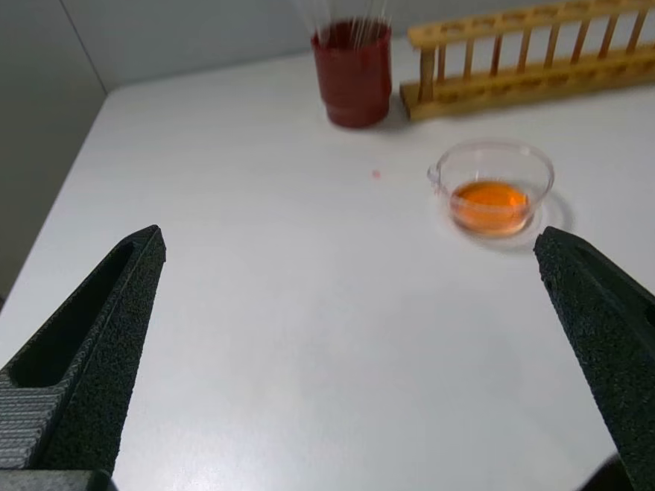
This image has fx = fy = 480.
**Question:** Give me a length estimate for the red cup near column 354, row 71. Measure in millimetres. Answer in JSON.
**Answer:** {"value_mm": 110}

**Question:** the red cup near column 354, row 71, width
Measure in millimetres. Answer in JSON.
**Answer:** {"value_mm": 74}

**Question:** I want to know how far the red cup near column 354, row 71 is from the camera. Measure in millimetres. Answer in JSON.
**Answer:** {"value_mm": 468}

